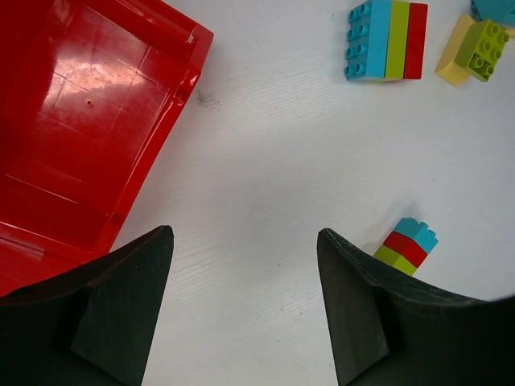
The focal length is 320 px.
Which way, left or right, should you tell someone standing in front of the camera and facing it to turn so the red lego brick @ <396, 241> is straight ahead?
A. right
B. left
B.
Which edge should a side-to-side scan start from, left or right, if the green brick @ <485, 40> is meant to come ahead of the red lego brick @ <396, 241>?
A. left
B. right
B.
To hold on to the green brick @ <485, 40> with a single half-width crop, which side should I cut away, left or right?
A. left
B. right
A.
